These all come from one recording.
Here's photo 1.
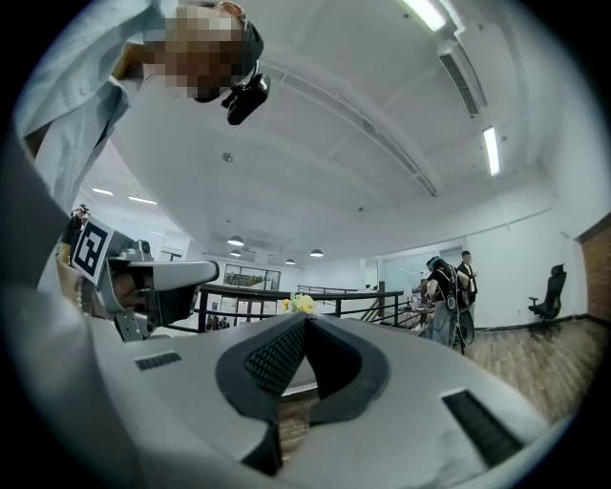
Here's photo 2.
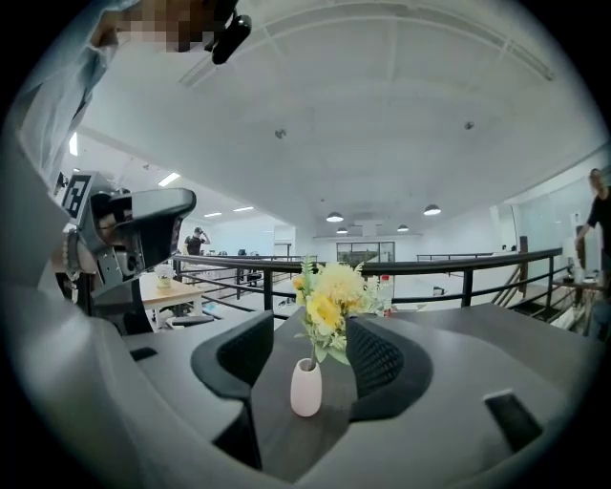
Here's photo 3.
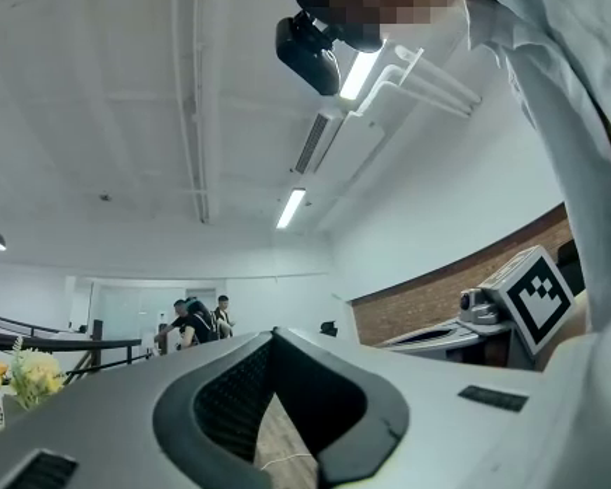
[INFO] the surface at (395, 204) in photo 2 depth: 17.7ft
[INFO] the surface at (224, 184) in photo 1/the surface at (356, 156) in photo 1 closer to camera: The surface at (356, 156) in photo 1
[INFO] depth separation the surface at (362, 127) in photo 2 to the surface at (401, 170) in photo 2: 3.6ft
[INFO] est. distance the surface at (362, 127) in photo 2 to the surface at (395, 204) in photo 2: 13.5ft
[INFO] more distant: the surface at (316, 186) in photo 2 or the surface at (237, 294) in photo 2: The surface at (316, 186) in photo 2
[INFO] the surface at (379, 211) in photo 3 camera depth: 12.3ft
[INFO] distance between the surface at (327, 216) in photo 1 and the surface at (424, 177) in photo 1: 10.5ft
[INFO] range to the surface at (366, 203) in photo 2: 18.4ft
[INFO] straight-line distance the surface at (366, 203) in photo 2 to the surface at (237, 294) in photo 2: 18.1ft
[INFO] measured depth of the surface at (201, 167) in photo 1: 8.9ft
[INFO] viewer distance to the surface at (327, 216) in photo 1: 16.6ft
